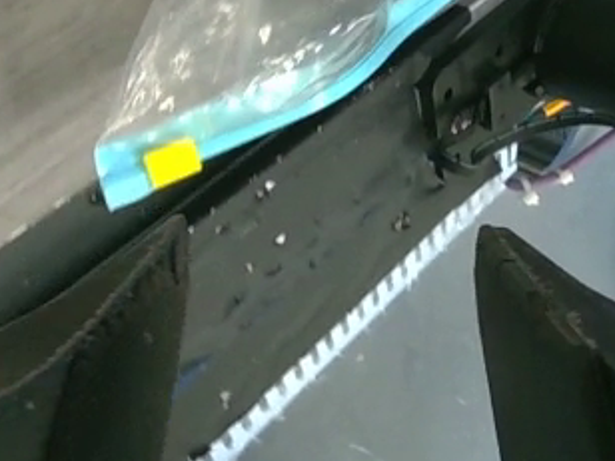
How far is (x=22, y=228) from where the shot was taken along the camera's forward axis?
0.798 ft

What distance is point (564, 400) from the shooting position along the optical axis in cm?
9.1

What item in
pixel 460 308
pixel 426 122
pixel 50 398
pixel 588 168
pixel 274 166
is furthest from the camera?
pixel 588 168

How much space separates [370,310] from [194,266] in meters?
0.126

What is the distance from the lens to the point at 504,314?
123 mm

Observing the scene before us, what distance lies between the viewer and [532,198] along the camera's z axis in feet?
1.541

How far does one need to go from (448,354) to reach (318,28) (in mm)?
312

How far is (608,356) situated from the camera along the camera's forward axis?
8.3 cm

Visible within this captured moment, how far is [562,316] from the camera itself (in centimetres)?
9.6

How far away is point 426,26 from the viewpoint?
34.6 centimetres

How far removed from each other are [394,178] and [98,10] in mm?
175

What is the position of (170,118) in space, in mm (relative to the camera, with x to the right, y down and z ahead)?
(-34, -29, 200)

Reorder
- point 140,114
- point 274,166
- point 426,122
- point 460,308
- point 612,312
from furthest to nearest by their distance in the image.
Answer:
point 460,308
point 426,122
point 274,166
point 140,114
point 612,312

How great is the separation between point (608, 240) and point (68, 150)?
483mm

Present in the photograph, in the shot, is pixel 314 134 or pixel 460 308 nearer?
pixel 314 134

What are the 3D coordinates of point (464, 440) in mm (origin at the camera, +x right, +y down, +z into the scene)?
(110, 144, 558)

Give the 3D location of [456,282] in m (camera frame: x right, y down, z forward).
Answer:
(0.086, 0.029, 0.455)

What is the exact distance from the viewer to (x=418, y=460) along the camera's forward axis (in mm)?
515

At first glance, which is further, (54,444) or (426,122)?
(426,122)

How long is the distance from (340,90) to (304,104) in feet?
0.046

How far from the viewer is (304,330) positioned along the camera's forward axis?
1.197ft

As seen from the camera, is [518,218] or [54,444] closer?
[54,444]
